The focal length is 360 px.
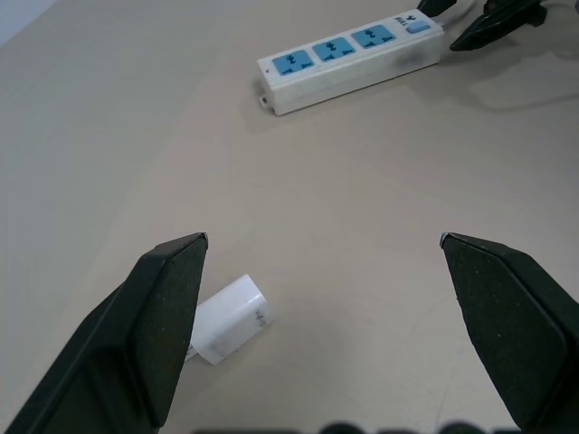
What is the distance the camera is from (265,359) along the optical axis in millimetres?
202

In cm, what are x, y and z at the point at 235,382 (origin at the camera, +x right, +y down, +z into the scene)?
(-3.0, 9.1, 19.8)

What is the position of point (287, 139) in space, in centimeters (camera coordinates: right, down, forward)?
(-0.2, -7.0, 31.4)

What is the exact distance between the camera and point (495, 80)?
310 millimetres

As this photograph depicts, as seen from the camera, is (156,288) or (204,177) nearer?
(156,288)

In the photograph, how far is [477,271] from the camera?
8.4 cm

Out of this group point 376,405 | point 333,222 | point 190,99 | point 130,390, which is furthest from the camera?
point 190,99

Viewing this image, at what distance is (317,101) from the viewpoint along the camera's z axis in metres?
0.34

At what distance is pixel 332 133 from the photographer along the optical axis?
0.31 m

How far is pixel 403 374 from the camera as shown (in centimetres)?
18.6

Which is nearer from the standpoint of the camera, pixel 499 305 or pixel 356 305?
pixel 499 305

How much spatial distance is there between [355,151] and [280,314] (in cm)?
14.8

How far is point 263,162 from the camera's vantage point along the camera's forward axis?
0.30 m

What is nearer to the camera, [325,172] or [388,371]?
[388,371]

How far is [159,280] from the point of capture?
0.07 m

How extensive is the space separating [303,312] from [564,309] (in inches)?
6.44

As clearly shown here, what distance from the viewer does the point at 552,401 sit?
0.203 ft

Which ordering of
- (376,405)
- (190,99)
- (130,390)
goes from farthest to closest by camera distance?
1. (190,99)
2. (376,405)
3. (130,390)

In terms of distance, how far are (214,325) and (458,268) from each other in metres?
0.14

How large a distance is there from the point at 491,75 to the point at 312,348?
0.938 feet

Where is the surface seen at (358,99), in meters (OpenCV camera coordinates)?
(0.064, -0.111, 0.330)

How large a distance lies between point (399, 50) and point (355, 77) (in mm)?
46

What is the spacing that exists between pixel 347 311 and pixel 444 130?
174 millimetres
